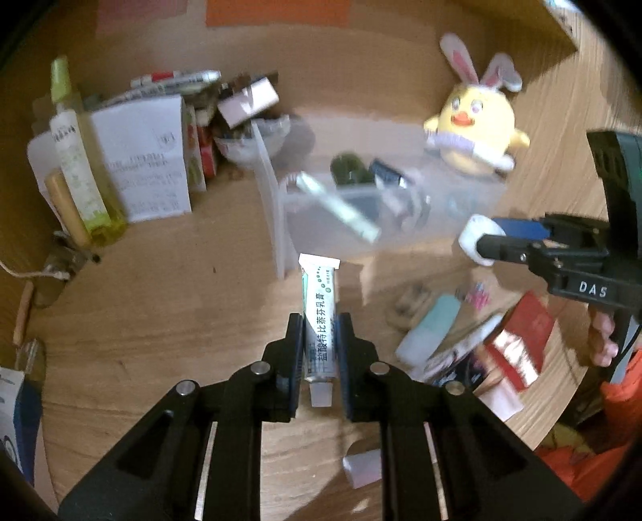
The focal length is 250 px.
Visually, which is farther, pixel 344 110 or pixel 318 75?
pixel 344 110

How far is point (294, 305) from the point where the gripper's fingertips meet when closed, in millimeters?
56

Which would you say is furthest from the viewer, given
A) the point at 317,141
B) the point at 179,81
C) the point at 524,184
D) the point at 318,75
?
the point at 524,184

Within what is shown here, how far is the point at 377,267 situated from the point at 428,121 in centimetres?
37.7

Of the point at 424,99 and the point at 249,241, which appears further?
the point at 424,99

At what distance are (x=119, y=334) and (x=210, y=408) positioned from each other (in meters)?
0.152

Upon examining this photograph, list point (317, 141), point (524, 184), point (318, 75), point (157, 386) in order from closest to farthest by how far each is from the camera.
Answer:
point (157, 386) → point (317, 141) → point (318, 75) → point (524, 184)

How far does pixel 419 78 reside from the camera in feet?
1.100

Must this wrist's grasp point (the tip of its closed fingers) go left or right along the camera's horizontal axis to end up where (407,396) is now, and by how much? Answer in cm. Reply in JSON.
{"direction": "right", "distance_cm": 2.5}

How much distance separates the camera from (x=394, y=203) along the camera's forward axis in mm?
178

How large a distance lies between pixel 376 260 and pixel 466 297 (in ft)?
0.305

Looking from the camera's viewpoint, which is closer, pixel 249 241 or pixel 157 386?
pixel 157 386

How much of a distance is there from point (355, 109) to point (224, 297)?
36.8 cm

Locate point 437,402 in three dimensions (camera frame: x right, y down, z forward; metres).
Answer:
(0.036, 0.044, 0.061)

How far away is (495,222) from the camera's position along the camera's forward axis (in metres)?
0.172

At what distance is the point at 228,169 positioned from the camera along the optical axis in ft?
1.004

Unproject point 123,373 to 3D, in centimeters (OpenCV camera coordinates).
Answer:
(-14.5, 8.4, 12.4)

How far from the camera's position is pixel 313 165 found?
30.3 centimetres

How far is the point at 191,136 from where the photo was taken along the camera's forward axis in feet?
0.739

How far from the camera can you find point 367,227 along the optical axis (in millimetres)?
192

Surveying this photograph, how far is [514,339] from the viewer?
0.140m

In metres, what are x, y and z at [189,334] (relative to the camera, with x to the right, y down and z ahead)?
(-0.095, 0.054, 0.156)

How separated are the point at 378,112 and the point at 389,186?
0.308 m

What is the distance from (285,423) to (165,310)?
125 mm

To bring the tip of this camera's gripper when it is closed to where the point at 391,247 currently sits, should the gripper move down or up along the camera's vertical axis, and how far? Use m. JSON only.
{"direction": "up", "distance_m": 0.047}

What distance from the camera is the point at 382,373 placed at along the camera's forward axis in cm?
7.2

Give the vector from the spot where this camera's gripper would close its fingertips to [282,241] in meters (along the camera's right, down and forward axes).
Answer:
(-0.026, -0.048, 0.040)
